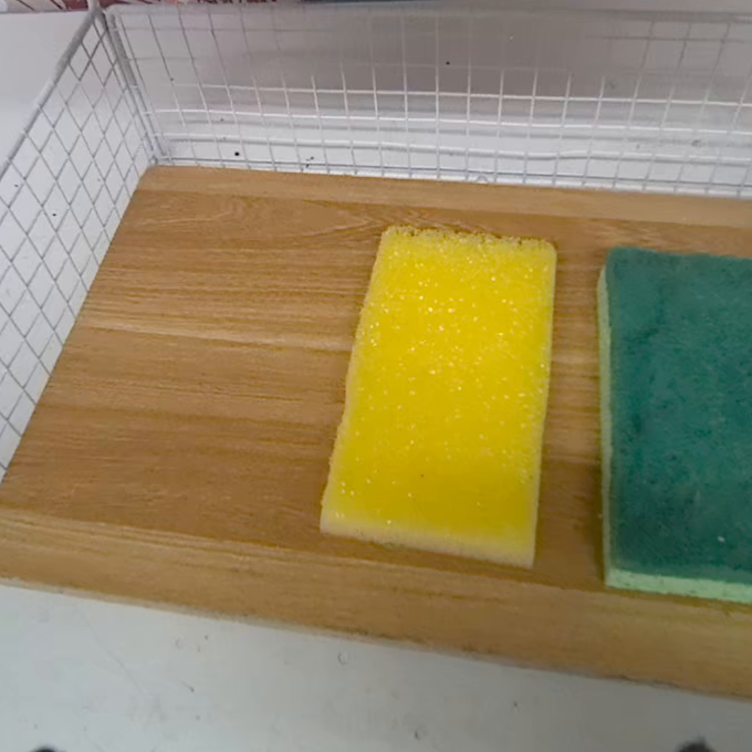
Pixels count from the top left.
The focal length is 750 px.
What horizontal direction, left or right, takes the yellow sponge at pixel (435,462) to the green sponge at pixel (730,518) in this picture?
right
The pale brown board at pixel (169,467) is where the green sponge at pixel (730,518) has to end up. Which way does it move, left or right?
left
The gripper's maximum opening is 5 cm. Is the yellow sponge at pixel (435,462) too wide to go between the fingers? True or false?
true
